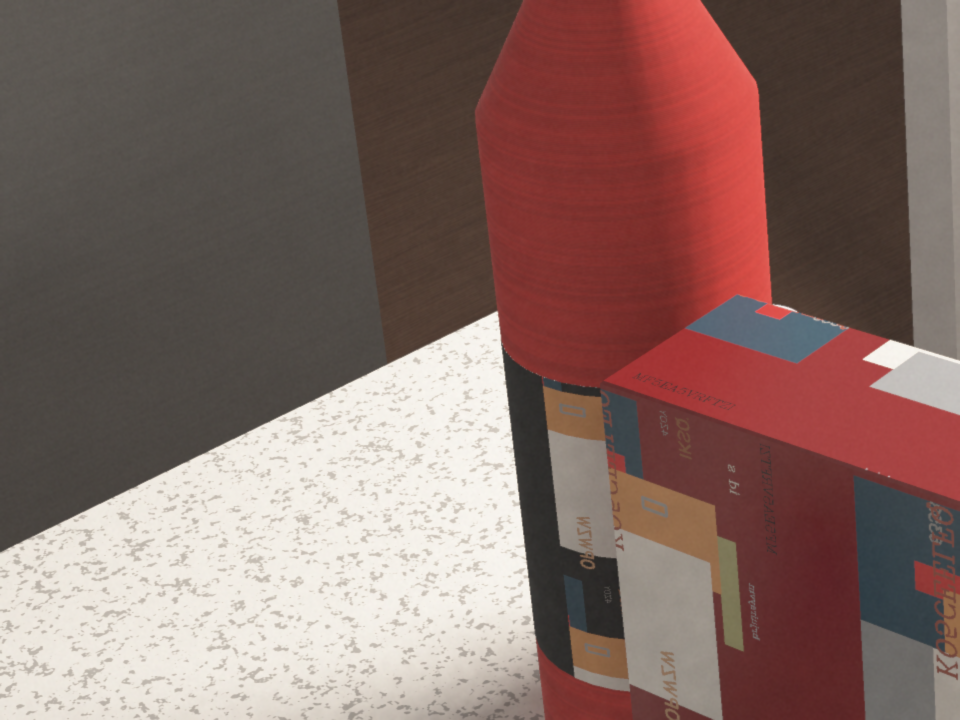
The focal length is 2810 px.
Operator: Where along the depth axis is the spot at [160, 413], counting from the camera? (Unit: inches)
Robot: I'd say 54.0 in.
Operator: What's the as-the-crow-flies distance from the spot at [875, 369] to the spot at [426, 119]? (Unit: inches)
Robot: Best guess: 122.1 in.
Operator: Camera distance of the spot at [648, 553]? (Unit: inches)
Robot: Approximately 32.0 in.
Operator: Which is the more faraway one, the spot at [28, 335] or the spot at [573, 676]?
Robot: I'd go with the spot at [28, 335].
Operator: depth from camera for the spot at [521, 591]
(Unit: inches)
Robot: 41.7 in from the camera.
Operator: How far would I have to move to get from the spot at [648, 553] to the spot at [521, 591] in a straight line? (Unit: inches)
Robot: About 9.9 in.
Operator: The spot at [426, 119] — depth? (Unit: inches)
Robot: Estimated at 152.0 in.
